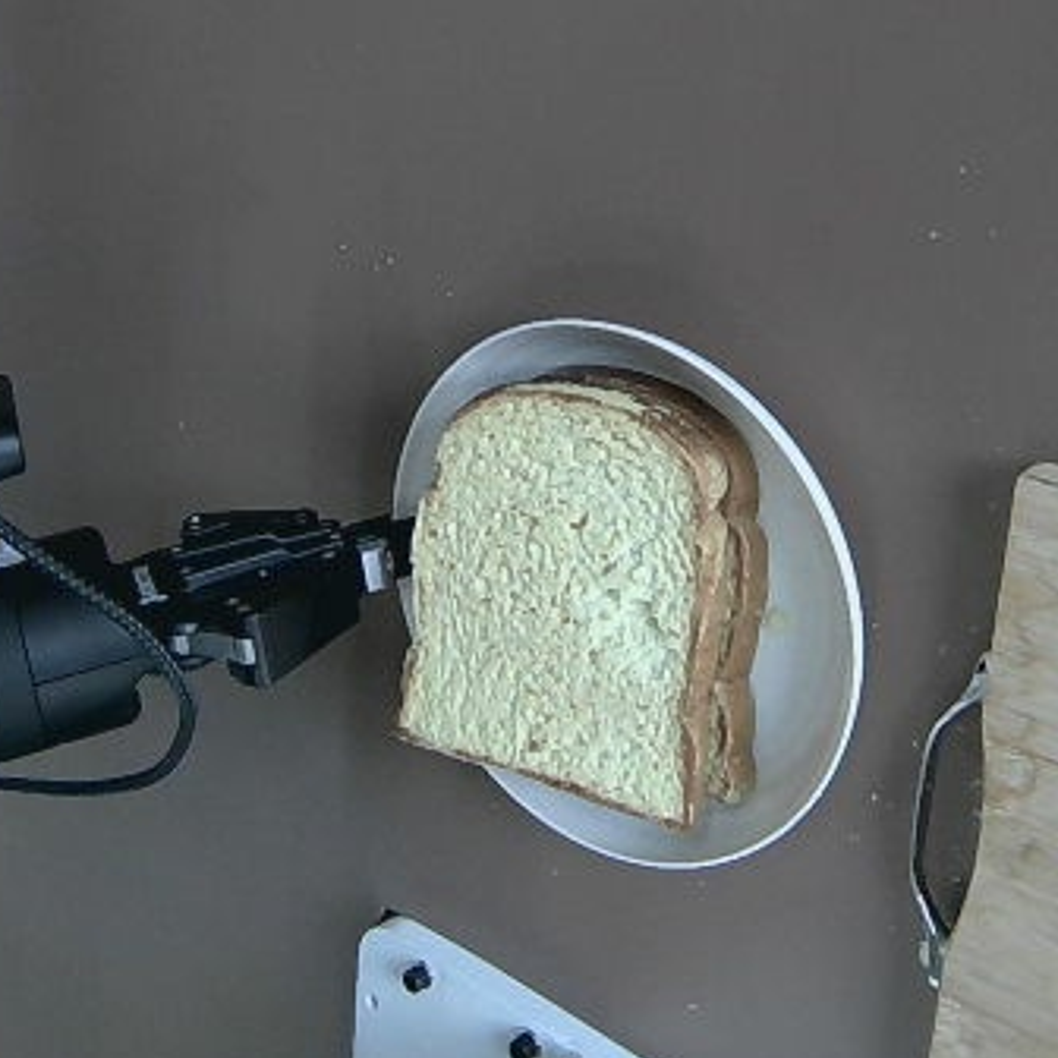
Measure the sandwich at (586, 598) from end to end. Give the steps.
Actual size ~ 14.6 cm
Endpoints: (574, 792), (601, 374)
Apparent size = sqrt((601 - 574)**2 + (792 - 374)**2) = 419 px
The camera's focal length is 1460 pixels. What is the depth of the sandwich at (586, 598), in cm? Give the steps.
Depth = focal length * actual size / apparent size = 1460 * 14.6 / 419 = 50.9 cm
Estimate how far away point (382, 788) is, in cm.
64.8
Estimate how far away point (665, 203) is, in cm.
51.4
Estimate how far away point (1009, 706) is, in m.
0.43
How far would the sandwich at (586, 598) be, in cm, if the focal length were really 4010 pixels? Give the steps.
Depth = focal length * actual size / apparent size = 4010 * 14.6 / 419 = 139.7 cm
